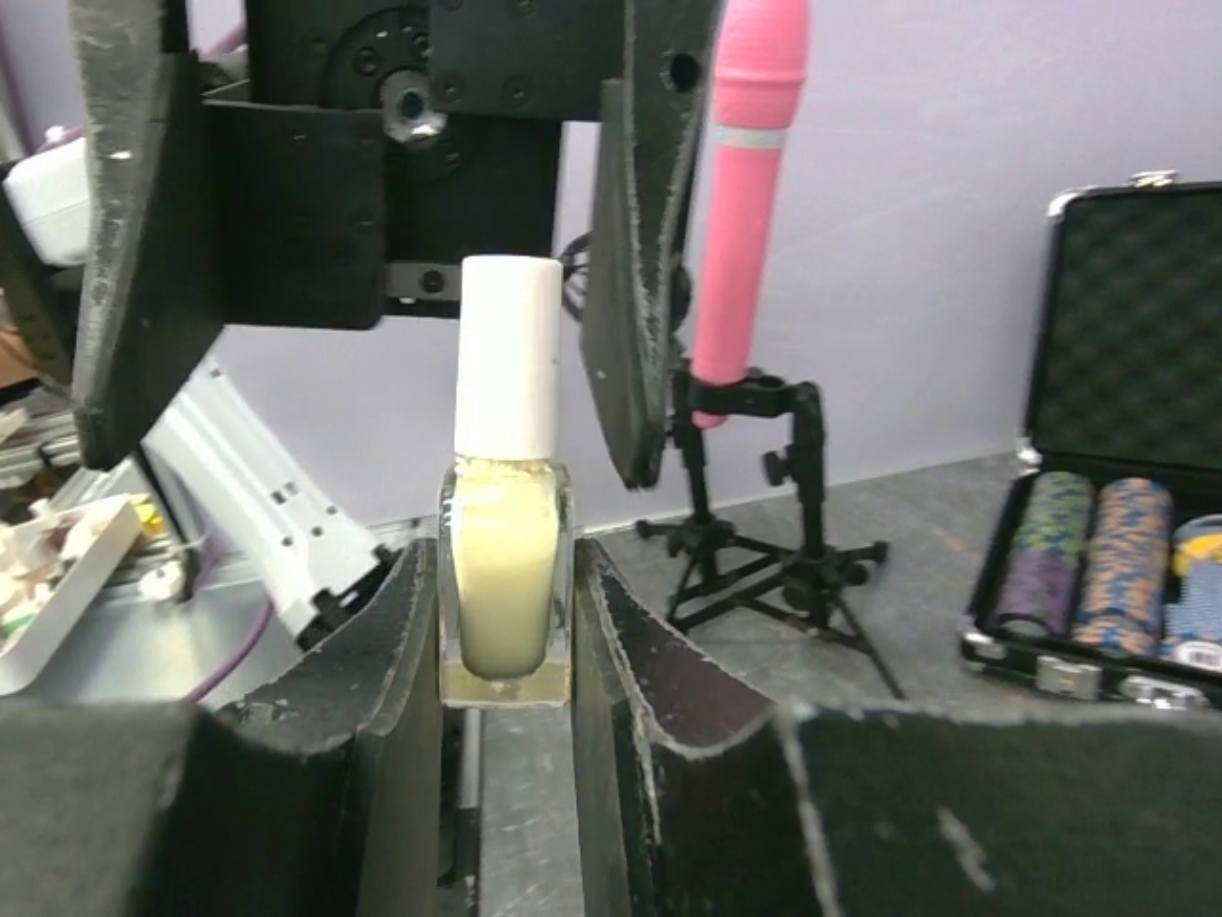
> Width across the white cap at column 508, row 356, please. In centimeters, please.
Something like 1.5 cm.
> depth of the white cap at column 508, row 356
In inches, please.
4.9 in, roughly.
